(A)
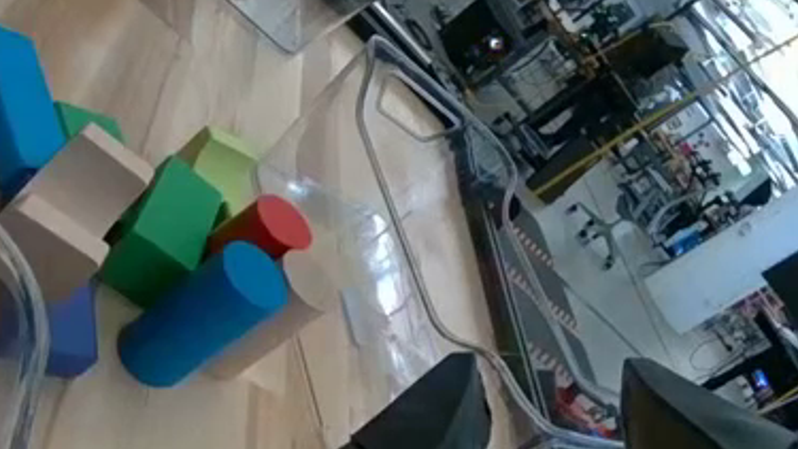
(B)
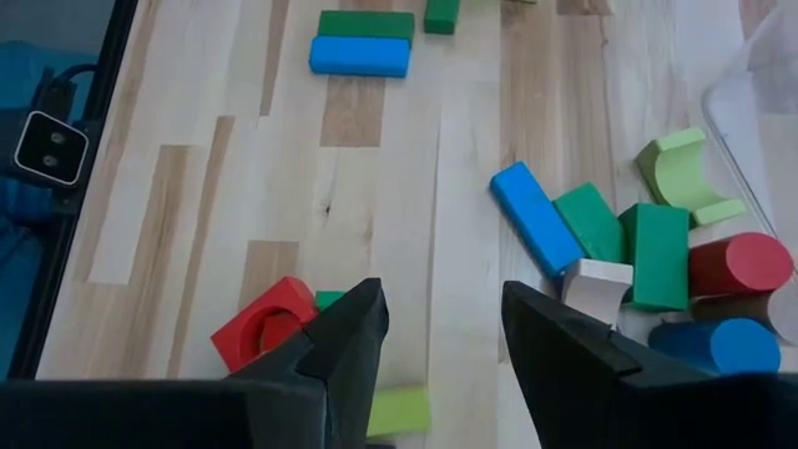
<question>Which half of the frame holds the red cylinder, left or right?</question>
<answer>right</answer>
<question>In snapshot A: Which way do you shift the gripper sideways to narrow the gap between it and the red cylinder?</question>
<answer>left</answer>
